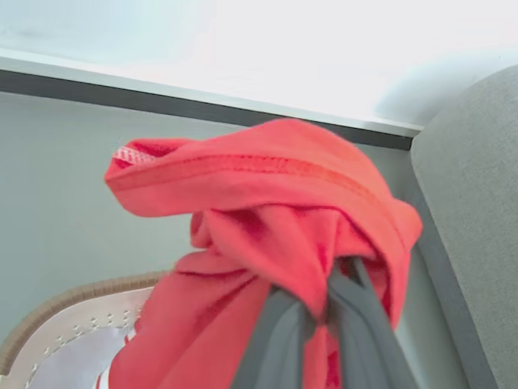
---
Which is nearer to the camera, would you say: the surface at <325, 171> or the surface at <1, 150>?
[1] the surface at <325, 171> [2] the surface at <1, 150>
1
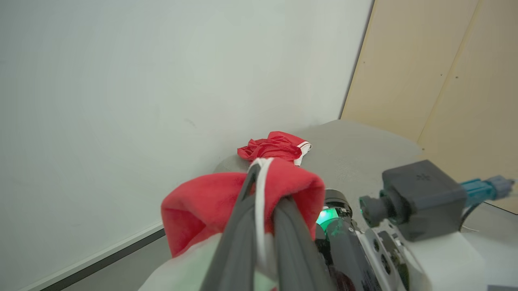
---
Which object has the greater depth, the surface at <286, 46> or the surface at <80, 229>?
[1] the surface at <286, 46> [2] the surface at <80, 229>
1
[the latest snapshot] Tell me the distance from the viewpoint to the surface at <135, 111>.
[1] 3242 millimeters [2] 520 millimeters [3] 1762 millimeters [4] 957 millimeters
2
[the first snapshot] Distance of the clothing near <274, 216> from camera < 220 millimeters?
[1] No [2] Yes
2
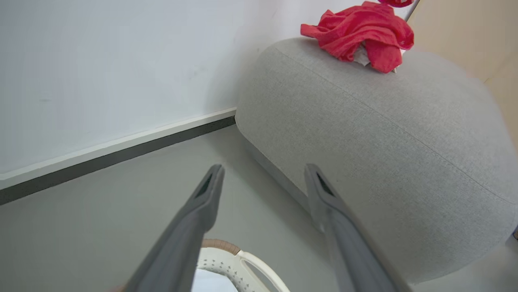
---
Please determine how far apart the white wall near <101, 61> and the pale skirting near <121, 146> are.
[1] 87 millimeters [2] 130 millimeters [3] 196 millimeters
3
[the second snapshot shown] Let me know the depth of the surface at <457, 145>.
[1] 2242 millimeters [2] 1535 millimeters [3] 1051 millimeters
3
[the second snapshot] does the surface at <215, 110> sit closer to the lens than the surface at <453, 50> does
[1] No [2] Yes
2
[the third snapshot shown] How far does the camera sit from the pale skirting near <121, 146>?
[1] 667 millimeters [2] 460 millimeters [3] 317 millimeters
2
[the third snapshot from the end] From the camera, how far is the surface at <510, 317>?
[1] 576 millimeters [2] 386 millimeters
2
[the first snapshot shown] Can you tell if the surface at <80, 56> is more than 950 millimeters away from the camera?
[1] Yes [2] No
2
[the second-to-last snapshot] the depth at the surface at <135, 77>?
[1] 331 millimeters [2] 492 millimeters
2
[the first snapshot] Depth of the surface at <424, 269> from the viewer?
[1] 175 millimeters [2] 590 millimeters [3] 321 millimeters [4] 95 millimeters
2
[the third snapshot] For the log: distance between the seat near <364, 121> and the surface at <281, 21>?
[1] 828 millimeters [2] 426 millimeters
2
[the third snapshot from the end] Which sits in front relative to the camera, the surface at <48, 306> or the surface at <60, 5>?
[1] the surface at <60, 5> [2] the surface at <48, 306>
2
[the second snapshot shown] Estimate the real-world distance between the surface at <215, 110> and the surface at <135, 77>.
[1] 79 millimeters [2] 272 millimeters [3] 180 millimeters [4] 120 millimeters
2
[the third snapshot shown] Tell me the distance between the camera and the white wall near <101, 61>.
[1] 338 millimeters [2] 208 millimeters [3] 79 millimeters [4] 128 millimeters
1
